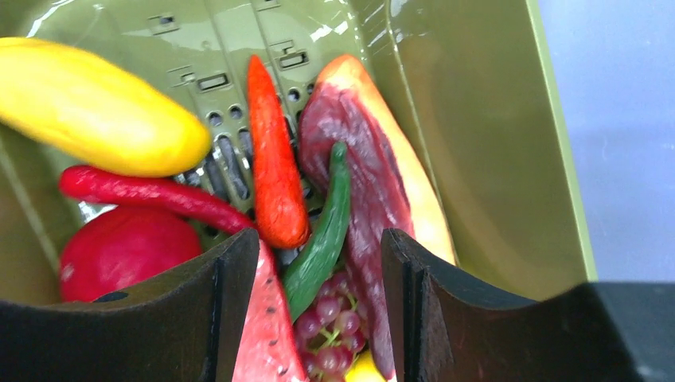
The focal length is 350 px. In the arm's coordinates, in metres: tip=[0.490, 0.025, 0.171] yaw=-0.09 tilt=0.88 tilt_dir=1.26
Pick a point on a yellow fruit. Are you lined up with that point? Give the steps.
Yellow fruit: at (76, 103)
Where the gripper would land if lowered vertically: (288, 216)
Error right in the picture: about -0.115 m
Error up in the picture: about 0.065 m
Picture right, in the arm's axes = (cos(yaw), sin(yaw)) = (cos(-0.09), sin(-0.09)) = (0.996, -0.090)
Picture up, in the arm's axes = (-sin(yaw), cos(yaw)) = (0.090, 0.996)
Move = error right * picture right + error up * picture up = -0.115 * (0.996, -0.090) + 0.065 * (0.090, 0.996) = (-0.109, 0.075) m
Goal = tip + move = (0.490, 0.025) + (-0.109, 0.075) = (0.381, 0.100) m
Distance to move = sqrt((-0.109)^2 + 0.075^2) = 0.132 m
Lined up (within 0.02 m)? 0.132 >= 0.02, so no
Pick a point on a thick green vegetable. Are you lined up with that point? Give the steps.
Thick green vegetable: at (310, 270)
Where the gripper would land if lowered vertically: (288, 216)
Error right in the picture: about 0.012 m
Error up in the picture: about -0.035 m
Picture right, in the arm's axes = (cos(yaw), sin(yaw)) = (cos(-0.09), sin(-0.09)) = (0.996, -0.090)
Picture up, in the arm's axes = (-sin(yaw), cos(yaw)) = (0.090, 0.996)
Move = error right * picture right + error up * picture up = 0.012 * (0.996, -0.090) + (-0.035) * (0.090, 0.996) = (0.009, -0.036) m
Goal = tip + move = (0.490, 0.025) + (0.009, -0.036) = (0.499, -0.011) m
Distance to move = sqrt(0.009^2 + (-0.036)^2) = 0.037 m
Lined up (within 0.02 m)? 0.037 >= 0.02, so no
